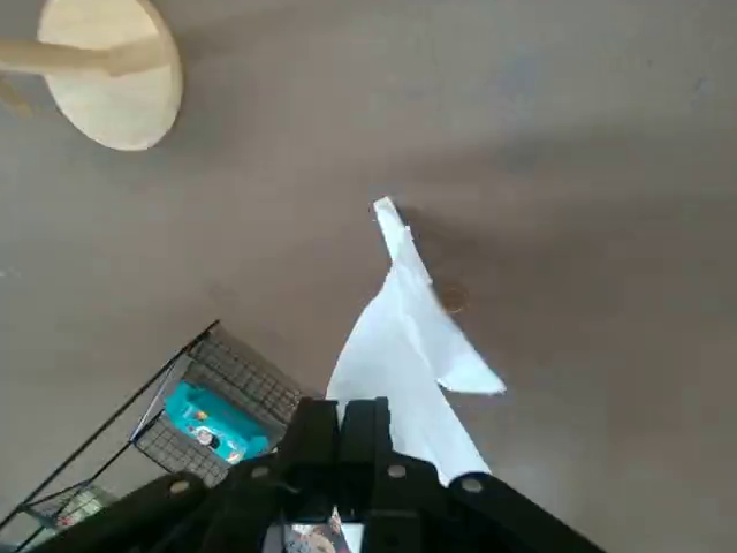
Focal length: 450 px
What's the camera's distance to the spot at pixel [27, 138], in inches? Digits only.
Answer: 19.1
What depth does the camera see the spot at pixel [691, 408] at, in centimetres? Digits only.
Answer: 40.8
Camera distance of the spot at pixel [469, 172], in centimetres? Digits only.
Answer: 38.1
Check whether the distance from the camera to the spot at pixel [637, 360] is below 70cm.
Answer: yes
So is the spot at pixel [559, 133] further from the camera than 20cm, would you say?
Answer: yes
